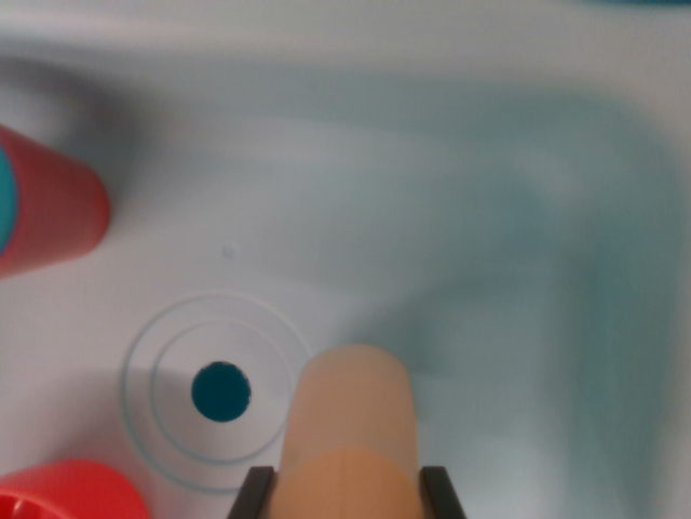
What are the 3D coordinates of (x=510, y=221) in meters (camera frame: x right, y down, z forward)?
(0.045, -0.013, 0.186)

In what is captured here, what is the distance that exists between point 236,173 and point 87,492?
0.308 ft

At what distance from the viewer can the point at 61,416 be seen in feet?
0.65

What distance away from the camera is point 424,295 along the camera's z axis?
18.9cm

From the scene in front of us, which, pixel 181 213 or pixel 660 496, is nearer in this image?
pixel 660 496

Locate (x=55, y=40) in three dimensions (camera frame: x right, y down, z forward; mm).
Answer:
(-58, -45, 132)

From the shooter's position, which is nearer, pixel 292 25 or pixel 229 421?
pixel 292 25

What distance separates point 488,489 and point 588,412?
42 millimetres

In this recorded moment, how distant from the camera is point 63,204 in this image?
0.16m

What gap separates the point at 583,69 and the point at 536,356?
89 millimetres

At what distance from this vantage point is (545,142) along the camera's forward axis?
6.38 inches

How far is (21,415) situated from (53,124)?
0.09 m

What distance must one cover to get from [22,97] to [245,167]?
0.06m

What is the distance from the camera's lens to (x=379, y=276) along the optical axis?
0.19m

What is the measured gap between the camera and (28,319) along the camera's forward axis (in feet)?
0.64

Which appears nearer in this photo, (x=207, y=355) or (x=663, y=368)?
(x=663, y=368)

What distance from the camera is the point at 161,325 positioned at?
0.637 feet

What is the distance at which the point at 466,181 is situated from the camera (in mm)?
186

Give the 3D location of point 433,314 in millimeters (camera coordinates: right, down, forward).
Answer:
(24, 14, 189)

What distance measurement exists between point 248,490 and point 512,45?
10.1cm

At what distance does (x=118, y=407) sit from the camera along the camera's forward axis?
0.20 metres
